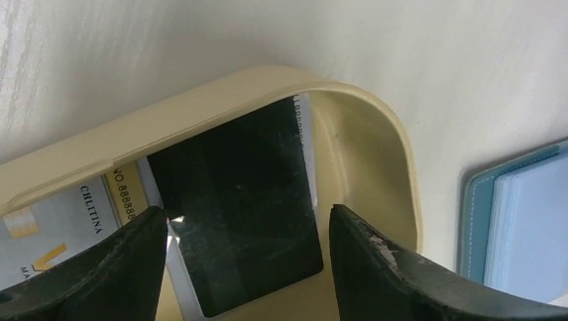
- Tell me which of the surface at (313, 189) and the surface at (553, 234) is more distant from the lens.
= surface at (553, 234)
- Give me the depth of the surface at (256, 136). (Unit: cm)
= 15.0
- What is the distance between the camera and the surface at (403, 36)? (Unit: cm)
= 17.1
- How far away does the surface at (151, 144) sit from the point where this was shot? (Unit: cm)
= 10.4
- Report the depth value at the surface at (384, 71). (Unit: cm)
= 17.3
